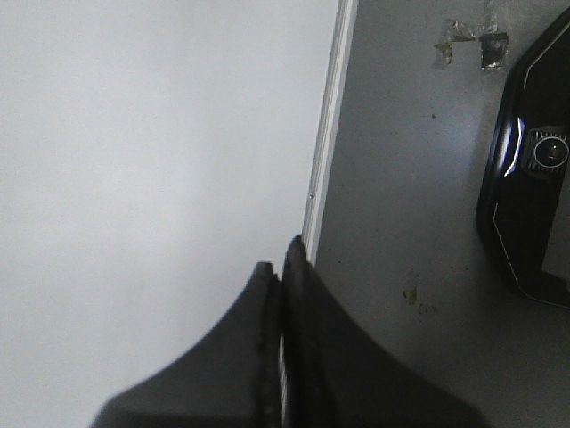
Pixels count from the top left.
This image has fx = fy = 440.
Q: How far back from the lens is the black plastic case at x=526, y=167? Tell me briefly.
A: Estimated at 760mm.
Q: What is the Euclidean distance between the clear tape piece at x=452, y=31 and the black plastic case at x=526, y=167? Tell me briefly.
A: approx 311mm
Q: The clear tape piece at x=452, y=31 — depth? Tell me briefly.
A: Roughly 876mm.
